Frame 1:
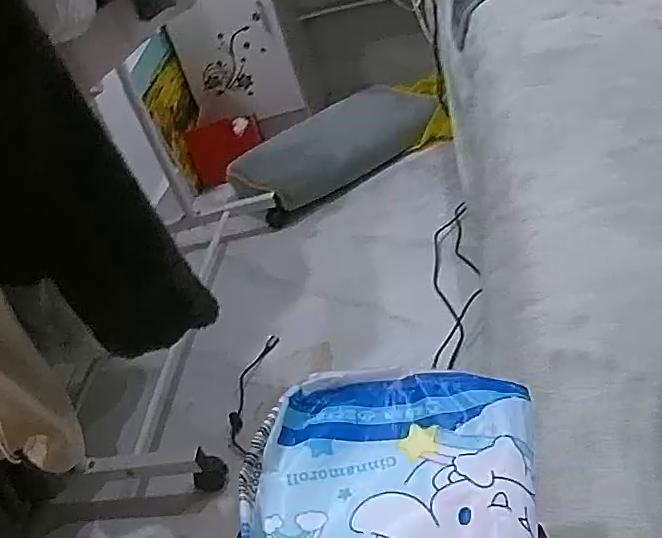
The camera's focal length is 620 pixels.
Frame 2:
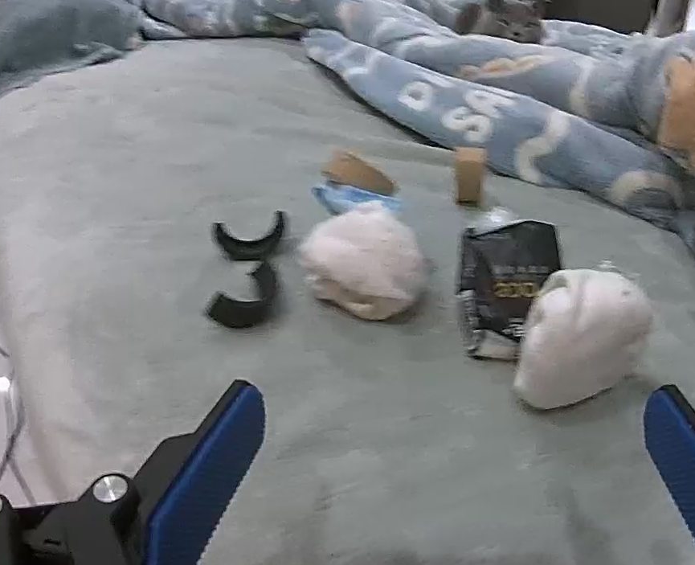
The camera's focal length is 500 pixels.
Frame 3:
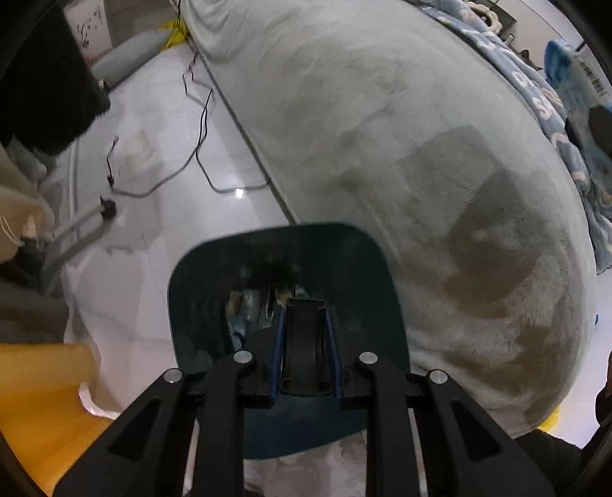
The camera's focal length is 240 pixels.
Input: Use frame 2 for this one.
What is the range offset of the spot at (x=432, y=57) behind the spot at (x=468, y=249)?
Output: The spot at (x=432, y=57) is 28.7 cm farther back.
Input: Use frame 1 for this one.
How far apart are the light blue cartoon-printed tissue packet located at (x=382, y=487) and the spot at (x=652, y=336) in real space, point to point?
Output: They're about 17.1 cm apart.
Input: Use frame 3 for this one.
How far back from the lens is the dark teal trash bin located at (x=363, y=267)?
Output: Around 26.6 cm.
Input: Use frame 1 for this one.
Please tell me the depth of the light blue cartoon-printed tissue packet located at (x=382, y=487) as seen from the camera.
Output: I'd estimate 10.6 cm.
